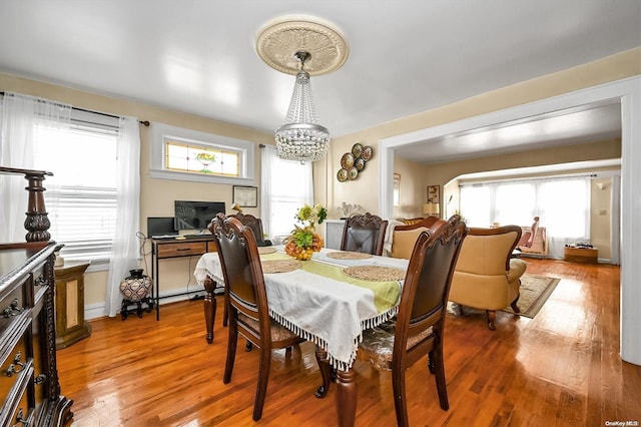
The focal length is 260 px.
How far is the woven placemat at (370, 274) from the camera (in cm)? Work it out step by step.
Endpoints: (343, 270), (405, 274)
True size: about 37.6 cm
Apparent size = sqrt((405 - 343)^2 + (274 - 270)^2) = 62 px
Depth = focal length * true size / apparent size = 260 * 37.6 / 62 = 157.7 cm
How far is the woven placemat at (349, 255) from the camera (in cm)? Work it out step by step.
Endpoints: (326, 255), (371, 255)
True size: about 38.7 cm
Apparent size = 371 - 326 = 45 px
Depth = focal length * true size / apparent size = 260 * 38.7 / 45 = 223.6 cm
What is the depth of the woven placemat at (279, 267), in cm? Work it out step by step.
Endpoints: (261, 267), (301, 264)
True size: about 27.5 cm
Apparent size = sqrt((301 - 261)^2 + (267 - 264)^2) = 40 px
Depth = focal length * true size / apparent size = 260 * 27.5 / 40 = 178.8 cm
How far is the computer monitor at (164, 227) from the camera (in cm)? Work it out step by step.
Endpoints: (147, 230), (177, 231)
True size: about 38.8 cm
Apparent size = sqrt((177 - 147)^2 + (231 - 230)^2) = 30 px
Depth = focal length * true size / apparent size = 260 * 38.8 / 30 = 336.3 cm
